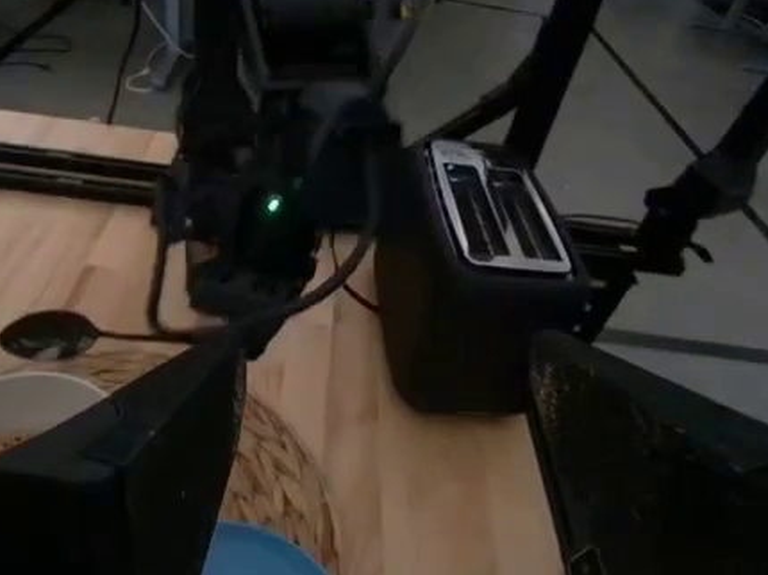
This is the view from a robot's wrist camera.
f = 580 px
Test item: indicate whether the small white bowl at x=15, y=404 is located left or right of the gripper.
Left.

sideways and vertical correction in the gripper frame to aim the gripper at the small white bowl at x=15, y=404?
Left: 26.0 cm; down: 19.3 cm.

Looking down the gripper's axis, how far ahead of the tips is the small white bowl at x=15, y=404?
27.1 cm.

